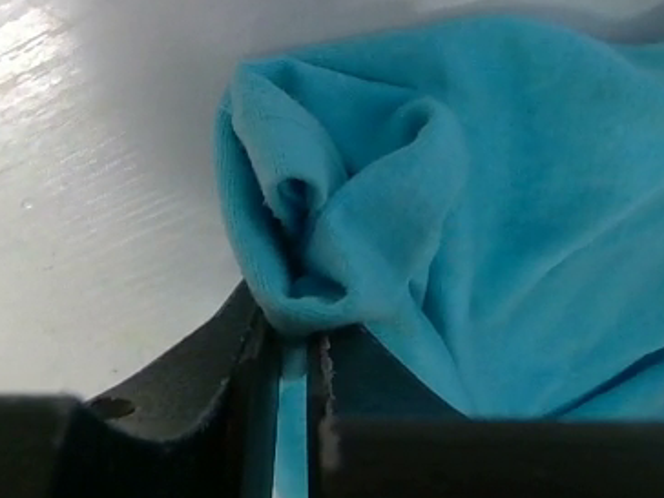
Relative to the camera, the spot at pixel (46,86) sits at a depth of 121 mm.
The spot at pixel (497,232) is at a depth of 161 mm.
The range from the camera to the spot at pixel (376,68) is 130 mm.
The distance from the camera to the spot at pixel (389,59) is 129 mm.
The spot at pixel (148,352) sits 181 mm from the camera.
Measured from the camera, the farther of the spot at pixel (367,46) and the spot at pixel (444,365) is the spot at pixel (444,365).
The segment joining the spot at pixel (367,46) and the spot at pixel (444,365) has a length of 82 mm.
